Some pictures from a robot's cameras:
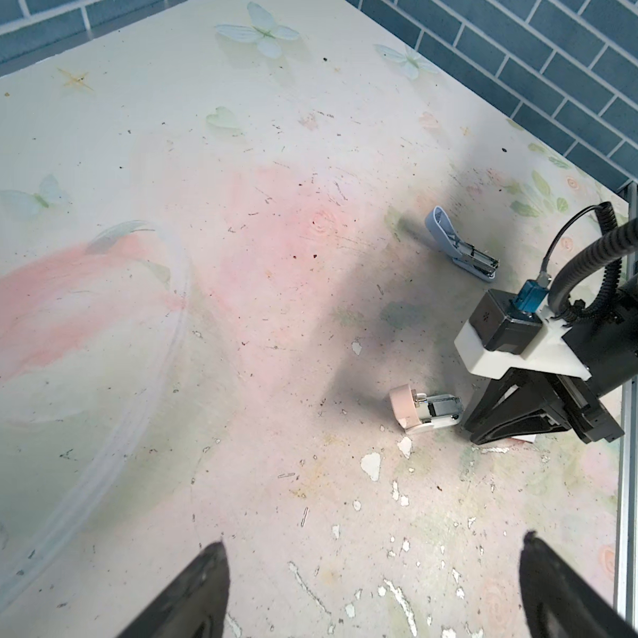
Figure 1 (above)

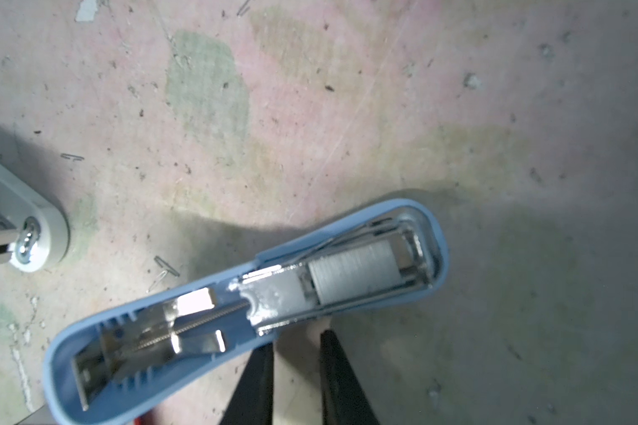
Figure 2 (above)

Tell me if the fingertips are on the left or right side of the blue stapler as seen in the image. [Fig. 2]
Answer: Right.
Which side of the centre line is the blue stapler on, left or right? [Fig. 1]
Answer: Right.
